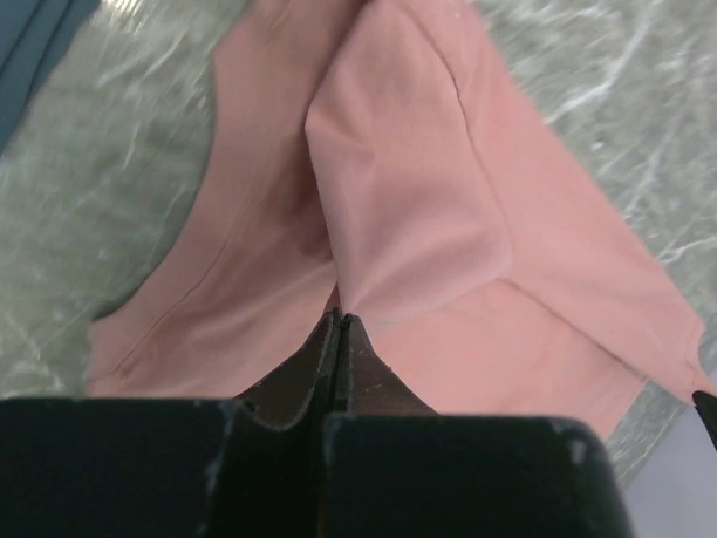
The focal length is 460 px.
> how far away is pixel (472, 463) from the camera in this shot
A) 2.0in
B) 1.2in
B
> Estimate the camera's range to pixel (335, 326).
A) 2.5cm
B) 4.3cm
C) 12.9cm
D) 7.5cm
C
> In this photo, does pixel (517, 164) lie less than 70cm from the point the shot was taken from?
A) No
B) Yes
B
